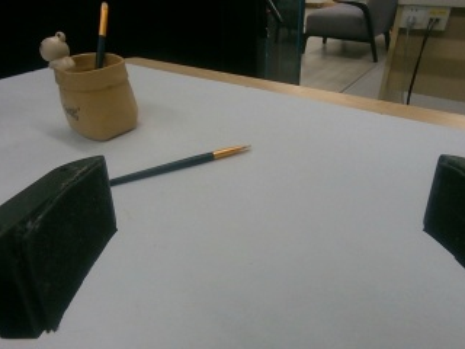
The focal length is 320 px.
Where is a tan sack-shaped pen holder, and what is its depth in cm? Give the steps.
Pixel: (98, 101)
Edges: (63, 105), (129, 87)
Span in the image = sqrt((129 - 63)**2 + (105 - 87)**2) = 68 px
Real span ~ 7.1 cm
Depth = focal length * real span / span in the image = 320 * 7.1 / 68 = 33.4 cm
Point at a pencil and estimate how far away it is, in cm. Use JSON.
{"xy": [223, 153], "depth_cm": 31.1}
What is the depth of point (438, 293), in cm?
18.0
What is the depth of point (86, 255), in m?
0.072
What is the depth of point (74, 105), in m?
0.328
